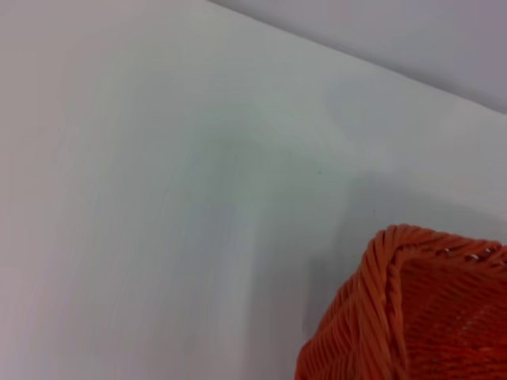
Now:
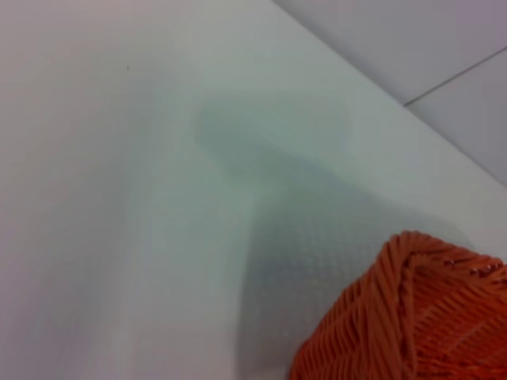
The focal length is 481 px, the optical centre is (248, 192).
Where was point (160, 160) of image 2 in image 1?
[348, 233]
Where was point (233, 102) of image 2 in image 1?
[389, 173]
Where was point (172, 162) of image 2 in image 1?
[356, 232]
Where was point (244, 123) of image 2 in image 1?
[401, 187]
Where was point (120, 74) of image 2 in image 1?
[309, 176]
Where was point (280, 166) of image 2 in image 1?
[436, 215]
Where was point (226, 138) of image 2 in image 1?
[390, 204]
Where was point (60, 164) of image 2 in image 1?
[289, 251]
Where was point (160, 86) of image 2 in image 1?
[336, 177]
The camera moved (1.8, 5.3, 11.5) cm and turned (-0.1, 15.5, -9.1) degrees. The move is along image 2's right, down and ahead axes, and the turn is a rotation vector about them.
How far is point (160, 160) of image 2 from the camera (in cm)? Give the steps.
In image 1: (348, 233)
Lens distortion: small
Without the rotation = (348, 233) rotated by (0.1, -15.5, 9.1) degrees = (209, 236)
Shift in y = 236 - 160 = 76 px
Pixels from centre = 236 - 192 = 44 px
Depth = (focal length * move down - pixels from centre * move ahead) / shift = (481 * 5.3 - 44 * 11.5) / 76 = (2549.3 - 506) / 76 = 2043.3 / 76 = 26.9 cm
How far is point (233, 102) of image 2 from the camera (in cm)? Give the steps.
In image 1: (389, 173)
Lens distortion: small
Without the rotation = (389, 173) rotated by (0.1, -15.5, 9.1) degrees = (257, 184)
Shift in y = 184 - 102 = 82 px
Pixels from centre = 184 - 192 = -8 px
Depth = (focal length * move down - pixels from centre * move ahead) / shift = (481 * 5.3 - (-8) * 11.5) / 82 = (2549.3 - (-92)) / 82 = 2641.3 / 82 = 32.2 cm
